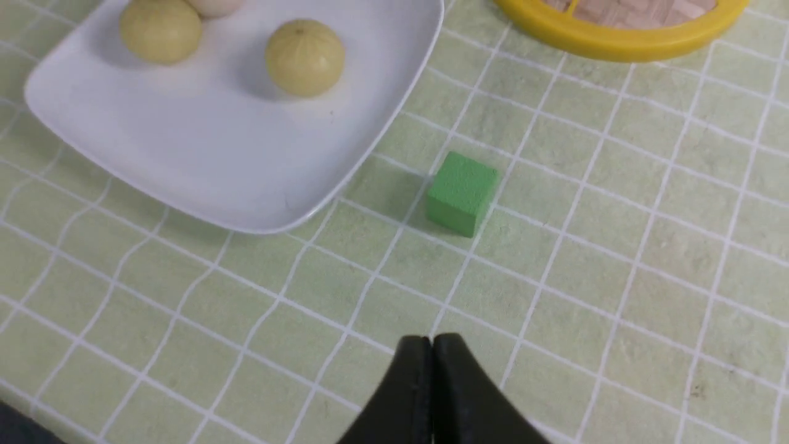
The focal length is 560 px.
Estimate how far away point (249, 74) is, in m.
0.415
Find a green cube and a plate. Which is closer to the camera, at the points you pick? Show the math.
Green cube: at (461, 192), depth ≈ 34.0 cm
Plate: at (245, 155), depth ≈ 38.9 cm
Comparison: 34.0 < 38.9
Closer: green cube
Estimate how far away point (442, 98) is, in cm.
41.0
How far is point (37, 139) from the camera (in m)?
0.400
